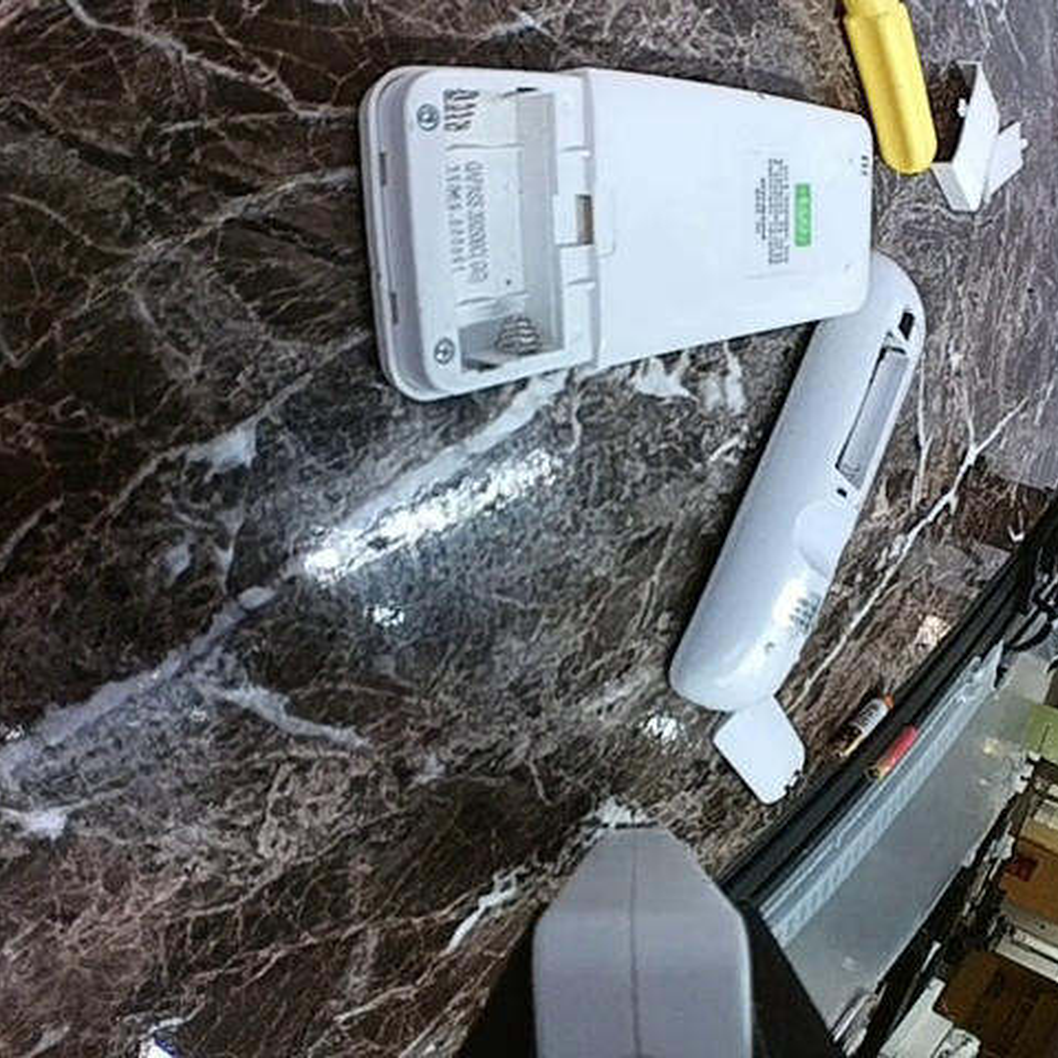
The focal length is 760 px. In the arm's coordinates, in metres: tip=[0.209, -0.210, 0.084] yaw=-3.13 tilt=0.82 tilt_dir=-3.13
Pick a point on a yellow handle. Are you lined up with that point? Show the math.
Yellow handle: at (909, 122)
Going straight down, the gripper lands at: (371, 713)
Gap right in the picture ~ 0.179 m
Gap up in the picture ~ 0.119 m
Picture right, in the arm's axes = (cos(yaw), sin(yaw)) = (cos(-3.13), sin(-3.13)) = (-1.000, -0.012)
Picture up, in the arm's axes = (-sin(yaw), cos(yaw)) = (0.012, -1.000)
Move = gap right * picture right + gap up * picture up = 0.179 * (-1.000, -0.012) + 0.119 * (0.012, -1.000) = (-0.178, -0.121) m
New position = tip + move = (0.209, -0.210) + (-0.178, -0.121) = (0.031, -0.331) m
Length of the move = sqrt((-0.178)**2 + (-0.121)**2) = 0.215 m
Lined up (within 0.02 m)? 0.215 >= 0.02, so no
